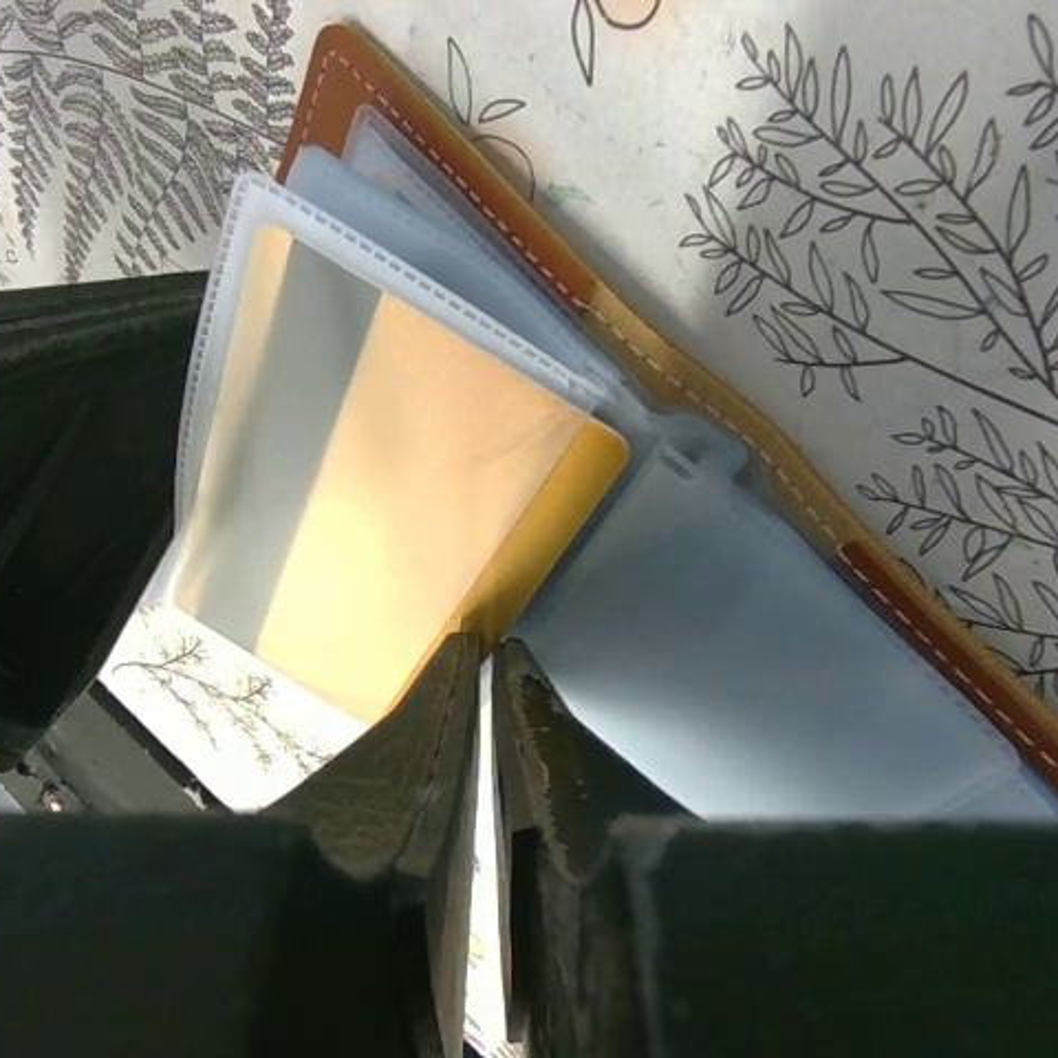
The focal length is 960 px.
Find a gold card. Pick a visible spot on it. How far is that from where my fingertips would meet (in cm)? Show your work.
Where the fingertips would meet: pixel (484, 657), depth ~ 14.9 cm
Gold card: pixel (406, 479), depth ~ 13.9 cm
Ahead = object depth - fingertip depth = 13.9 - 14.9 = -1.0 cm
Right of the fingertips ~ -1.1 cm
Down from the fingertips ~ -2.7 cm
Total distance = sqrt(ahead**2 + right**2 + down**2) = sqrt((-1.0)**2 + (-1.1)**2 + (-2.7)**2) = 3.1 cm
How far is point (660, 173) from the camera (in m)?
0.113
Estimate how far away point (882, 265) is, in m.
0.101
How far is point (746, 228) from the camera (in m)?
0.109
